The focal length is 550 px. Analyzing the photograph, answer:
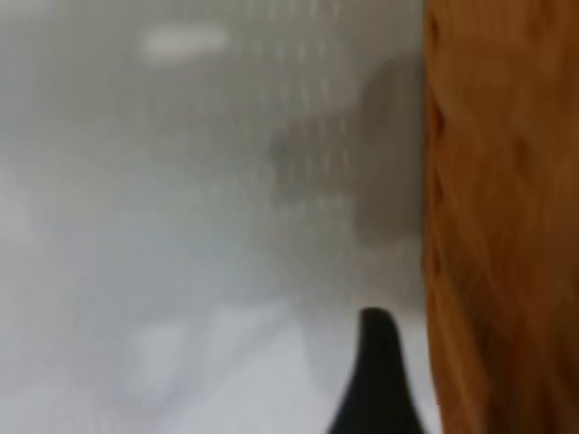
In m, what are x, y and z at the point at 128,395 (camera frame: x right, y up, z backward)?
(-0.056, -0.058, -0.188)

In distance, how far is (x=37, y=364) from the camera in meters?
0.172

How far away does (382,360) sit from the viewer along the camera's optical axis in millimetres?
103

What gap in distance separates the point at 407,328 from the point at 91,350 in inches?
4.56

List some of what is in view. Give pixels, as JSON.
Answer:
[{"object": "basket wall", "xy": [502, 227]}]

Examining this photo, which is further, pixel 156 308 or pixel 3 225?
pixel 156 308

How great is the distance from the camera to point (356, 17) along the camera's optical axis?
0.533ft

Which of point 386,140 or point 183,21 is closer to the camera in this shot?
point 183,21

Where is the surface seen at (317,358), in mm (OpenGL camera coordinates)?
(8, -51, -208)

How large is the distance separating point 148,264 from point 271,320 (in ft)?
0.160

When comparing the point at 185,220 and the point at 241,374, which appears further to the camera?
the point at 241,374

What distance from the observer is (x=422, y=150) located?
18.7cm

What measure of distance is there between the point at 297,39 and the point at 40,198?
0.085 metres

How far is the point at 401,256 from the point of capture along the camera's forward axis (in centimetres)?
20.1

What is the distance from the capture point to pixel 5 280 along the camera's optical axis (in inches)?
6.22

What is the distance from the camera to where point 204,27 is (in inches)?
5.93

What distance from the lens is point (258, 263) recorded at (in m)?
0.183
